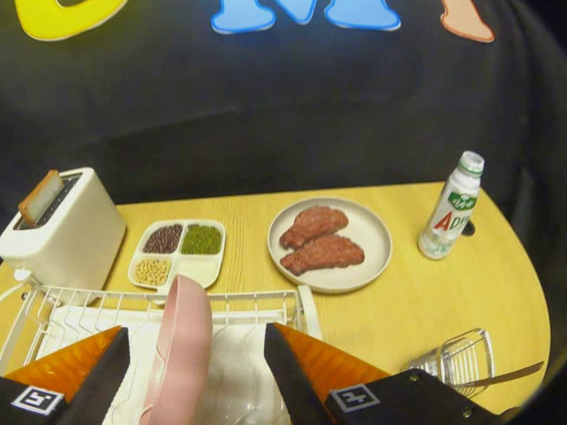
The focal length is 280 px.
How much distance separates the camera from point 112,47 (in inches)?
12.99

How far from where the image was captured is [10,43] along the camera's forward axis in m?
0.245

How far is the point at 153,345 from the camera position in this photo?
296mm

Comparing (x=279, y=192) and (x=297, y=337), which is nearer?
(x=297, y=337)

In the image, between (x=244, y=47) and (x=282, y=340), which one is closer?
(x=282, y=340)

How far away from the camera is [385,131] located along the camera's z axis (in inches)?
20.04

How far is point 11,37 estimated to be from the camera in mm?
236

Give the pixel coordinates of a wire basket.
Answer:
[458, 362]

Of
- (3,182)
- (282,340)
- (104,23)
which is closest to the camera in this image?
(282,340)

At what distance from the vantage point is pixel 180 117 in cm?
44.9

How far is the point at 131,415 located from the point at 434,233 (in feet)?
1.626

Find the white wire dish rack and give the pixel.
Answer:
[246, 302]

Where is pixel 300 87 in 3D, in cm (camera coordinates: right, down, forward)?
(4.2, -23.8, 43.7)

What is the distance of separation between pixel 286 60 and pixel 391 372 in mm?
523

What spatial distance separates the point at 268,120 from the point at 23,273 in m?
0.478

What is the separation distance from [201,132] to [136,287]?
0.325 metres

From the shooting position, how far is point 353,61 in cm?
40.7

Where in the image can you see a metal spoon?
(510, 375)

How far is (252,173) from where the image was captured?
1.803 feet

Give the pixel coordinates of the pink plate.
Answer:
[176, 367]

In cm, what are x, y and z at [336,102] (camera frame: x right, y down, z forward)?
(10.4, -21.6, 46.3)
